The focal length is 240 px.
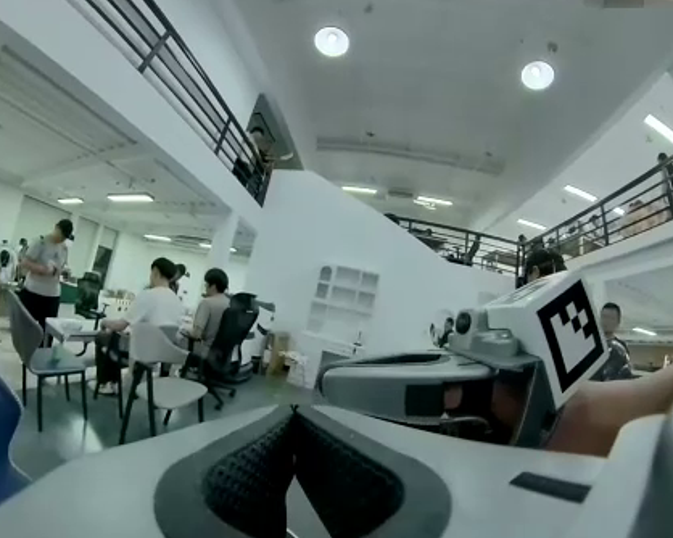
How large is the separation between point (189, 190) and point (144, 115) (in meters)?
2.092

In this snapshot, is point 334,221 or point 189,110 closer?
point 189,110

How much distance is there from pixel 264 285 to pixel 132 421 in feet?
10.398

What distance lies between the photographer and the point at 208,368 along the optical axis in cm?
209.8

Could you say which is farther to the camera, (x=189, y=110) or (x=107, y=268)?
(x=107, y=268)

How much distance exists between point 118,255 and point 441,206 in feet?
35.811

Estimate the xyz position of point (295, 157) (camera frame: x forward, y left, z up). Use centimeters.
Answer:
(629.7, 103.8, 305.1)

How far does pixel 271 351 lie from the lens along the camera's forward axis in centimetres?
350.3

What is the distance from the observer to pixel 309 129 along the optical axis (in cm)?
624.7

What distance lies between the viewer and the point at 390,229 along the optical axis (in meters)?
4.491

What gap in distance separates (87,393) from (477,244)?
25.025 ft

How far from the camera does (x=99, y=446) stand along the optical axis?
0.856 meters

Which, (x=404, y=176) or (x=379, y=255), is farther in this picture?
(x=404, y=176)

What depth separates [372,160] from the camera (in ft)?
23.680

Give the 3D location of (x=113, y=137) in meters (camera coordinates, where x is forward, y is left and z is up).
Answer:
(2.126, 2.697, 1.752)

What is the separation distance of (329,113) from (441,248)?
4363 mm

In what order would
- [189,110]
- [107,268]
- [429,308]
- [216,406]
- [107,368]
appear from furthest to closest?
[107,268]
[429,308]
[189,110]
[216,406]
[107,368]

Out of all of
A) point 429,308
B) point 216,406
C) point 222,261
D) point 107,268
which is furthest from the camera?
point 107,268

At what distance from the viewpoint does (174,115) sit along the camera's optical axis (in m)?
2.097

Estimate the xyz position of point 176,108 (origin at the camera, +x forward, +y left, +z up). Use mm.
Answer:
(2291, 1833, 1998)

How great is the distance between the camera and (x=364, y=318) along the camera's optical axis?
411.9 centimetres

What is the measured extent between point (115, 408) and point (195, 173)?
2730 mm

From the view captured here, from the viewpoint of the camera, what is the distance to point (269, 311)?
3.941 metres
